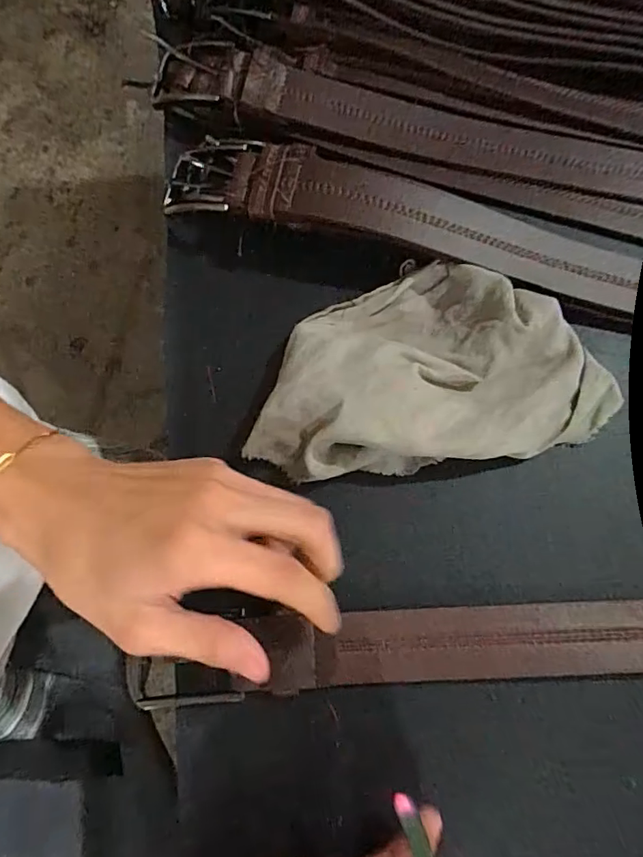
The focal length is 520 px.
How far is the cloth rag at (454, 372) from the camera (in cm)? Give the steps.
Opposite edges: (242, 446), (622, 393)
Physical size ≈ 20.2 cm
Apparent size = sqrt((622 - 242)^2 + (446 - 393)^2) = 384 px
Depth = focal length * physical size / apparent size = 520 * 20.2 / 384 = 27.4 cm
